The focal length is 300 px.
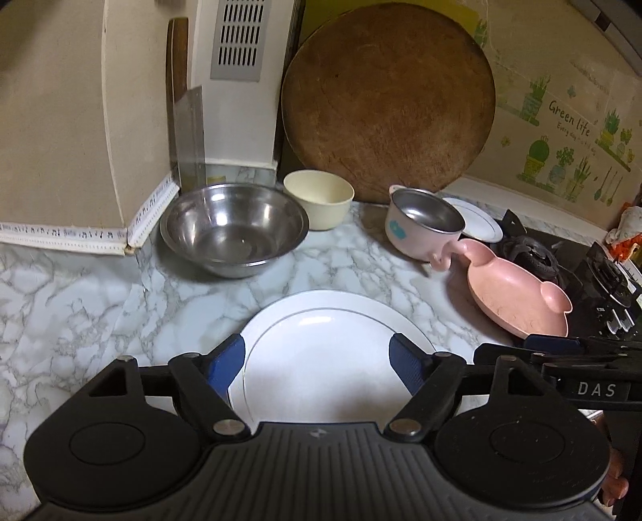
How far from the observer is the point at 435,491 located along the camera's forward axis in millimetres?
39

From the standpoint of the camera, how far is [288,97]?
1.330ft

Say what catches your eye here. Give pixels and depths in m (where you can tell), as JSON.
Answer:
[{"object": "round wooden board", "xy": [387, 96], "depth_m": 0.413}, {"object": "small white plate", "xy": [480, 219], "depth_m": 0.582}, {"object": "large white plate", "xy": [321, 353], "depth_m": 0.289}, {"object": "steel bowl", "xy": [235, 229], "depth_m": 0.427}, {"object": "pink bear-shaped plate", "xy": [518, 295], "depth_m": 0.409}, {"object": "cream bowl", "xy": [319, 198]}]

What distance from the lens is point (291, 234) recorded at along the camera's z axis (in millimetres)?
391

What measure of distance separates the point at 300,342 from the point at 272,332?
0.03 metres

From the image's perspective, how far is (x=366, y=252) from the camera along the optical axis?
17.54 inches

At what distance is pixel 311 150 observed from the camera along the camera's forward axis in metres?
0.48

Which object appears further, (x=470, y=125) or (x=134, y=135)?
(x=470, y=125)

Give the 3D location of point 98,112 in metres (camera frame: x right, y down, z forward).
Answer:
(-0.199, -0.138, 0.190)

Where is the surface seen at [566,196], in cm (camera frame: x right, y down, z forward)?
(77.1, -21.2, 67.5)

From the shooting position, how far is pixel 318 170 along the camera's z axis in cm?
50.3

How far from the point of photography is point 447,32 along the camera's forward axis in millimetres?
328

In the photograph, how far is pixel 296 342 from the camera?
28.7 centimetres

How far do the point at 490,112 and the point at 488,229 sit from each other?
24.2 cm

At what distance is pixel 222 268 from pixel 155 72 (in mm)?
251

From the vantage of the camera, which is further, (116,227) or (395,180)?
(395,180)

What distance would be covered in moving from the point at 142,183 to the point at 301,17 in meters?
0.38

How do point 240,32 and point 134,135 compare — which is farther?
point 240,32
